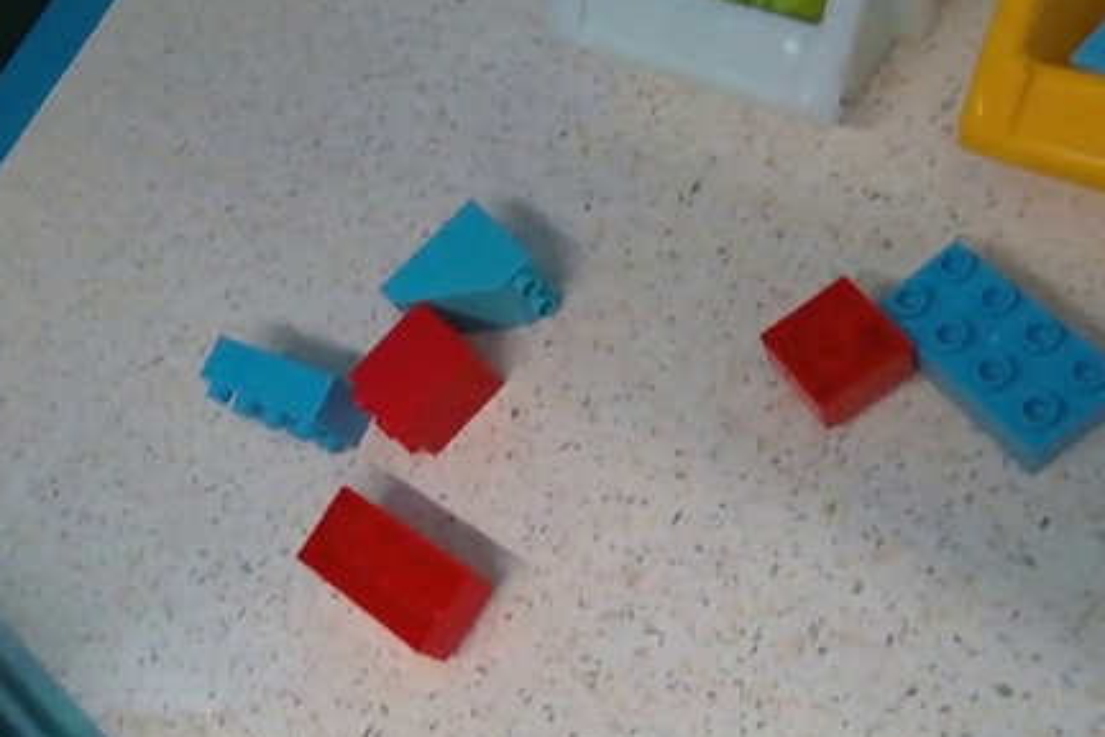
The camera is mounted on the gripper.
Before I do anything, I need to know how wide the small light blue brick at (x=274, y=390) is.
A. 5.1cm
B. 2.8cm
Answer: B. 2.8cm
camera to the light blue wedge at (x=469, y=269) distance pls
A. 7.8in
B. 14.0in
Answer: B. 14.0in
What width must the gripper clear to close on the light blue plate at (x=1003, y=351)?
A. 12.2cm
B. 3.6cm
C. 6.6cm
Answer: B. 3.6cm
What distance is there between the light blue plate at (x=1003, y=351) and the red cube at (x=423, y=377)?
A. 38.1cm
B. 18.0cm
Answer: B. 18.0cm
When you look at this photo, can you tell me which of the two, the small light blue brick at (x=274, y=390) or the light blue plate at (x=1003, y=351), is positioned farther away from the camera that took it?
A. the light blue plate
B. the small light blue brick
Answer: B. the small light blue brick
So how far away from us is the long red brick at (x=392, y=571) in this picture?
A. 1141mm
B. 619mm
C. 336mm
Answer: C. 336mm
